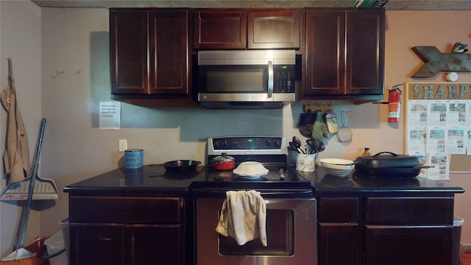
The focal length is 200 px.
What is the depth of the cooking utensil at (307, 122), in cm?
187.8
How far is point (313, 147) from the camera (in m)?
1.63
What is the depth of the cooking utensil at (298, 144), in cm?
164.6
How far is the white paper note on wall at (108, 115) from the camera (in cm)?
191.3
